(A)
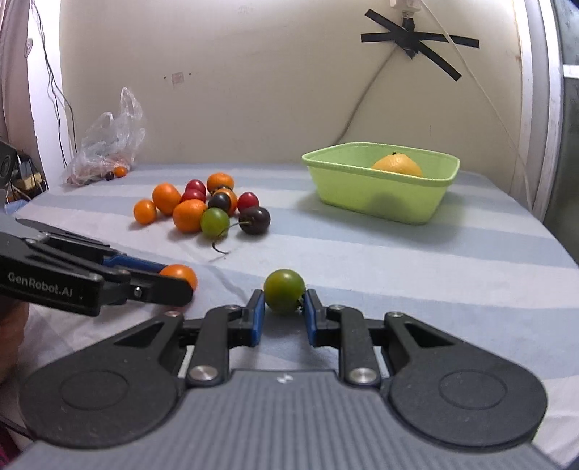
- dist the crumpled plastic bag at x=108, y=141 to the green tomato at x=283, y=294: 66.8 centimetres
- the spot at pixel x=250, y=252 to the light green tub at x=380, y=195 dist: 13.5 centimetres
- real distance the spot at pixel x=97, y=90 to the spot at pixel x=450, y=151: 94.8 centimetres
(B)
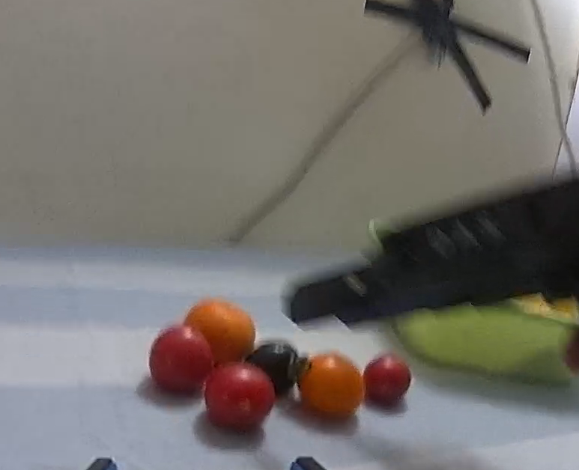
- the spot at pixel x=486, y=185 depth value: 63.8 centimetres
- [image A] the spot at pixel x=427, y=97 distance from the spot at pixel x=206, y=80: 45.4 centimetres
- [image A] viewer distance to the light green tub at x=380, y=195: 24.7 centimetres
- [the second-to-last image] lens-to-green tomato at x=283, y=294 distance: 14.2 centimetres
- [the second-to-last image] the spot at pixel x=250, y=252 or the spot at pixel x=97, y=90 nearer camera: the spot at pixel x=250, y=252
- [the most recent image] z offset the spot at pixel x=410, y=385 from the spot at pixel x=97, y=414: 8.9 centimetres
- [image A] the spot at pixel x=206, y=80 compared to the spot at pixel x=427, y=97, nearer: the spot at pixel x=427, y=97
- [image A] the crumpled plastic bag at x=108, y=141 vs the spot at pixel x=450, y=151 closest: the spot at pixel x=450, y=151
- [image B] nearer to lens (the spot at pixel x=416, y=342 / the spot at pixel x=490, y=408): the spot at pixel x=490, y=408
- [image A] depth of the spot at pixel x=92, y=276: 9.9 centimetres
